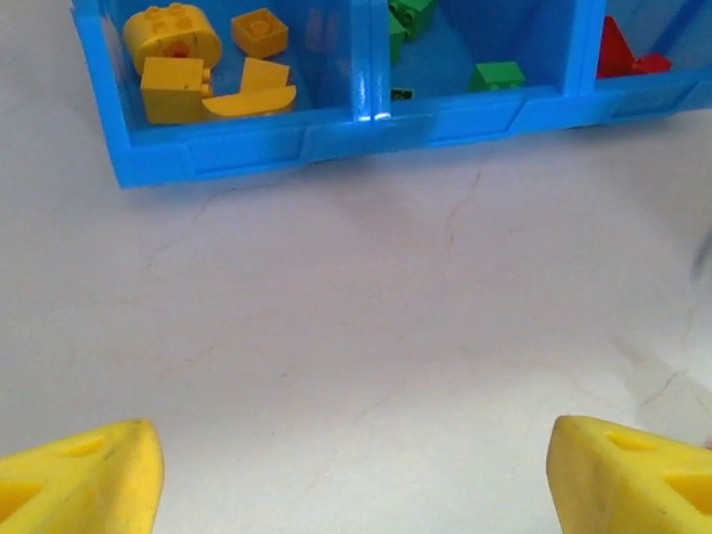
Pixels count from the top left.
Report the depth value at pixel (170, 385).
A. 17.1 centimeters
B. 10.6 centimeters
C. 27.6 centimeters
C
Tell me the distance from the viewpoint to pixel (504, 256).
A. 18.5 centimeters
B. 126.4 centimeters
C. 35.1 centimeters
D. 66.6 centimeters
C
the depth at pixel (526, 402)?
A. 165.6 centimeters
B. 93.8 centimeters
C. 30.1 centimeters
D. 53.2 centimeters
C
